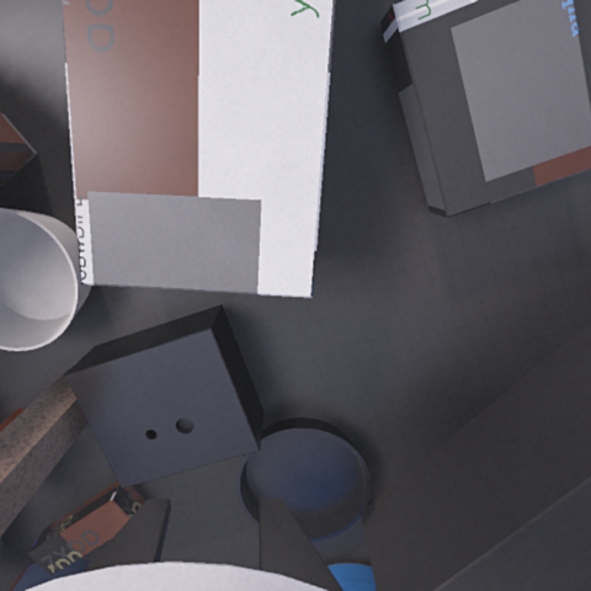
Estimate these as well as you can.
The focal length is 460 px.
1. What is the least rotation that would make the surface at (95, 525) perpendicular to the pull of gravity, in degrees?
0
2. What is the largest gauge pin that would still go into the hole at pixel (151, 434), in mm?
5
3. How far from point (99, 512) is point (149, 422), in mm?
72
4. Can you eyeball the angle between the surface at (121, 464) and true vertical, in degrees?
90
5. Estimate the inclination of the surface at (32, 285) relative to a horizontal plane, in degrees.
0
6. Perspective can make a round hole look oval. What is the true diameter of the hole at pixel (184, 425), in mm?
8
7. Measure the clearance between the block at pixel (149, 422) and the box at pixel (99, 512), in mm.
22
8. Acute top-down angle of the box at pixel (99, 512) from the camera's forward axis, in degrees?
57
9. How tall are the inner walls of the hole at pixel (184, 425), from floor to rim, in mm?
4
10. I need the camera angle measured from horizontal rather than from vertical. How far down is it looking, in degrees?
74
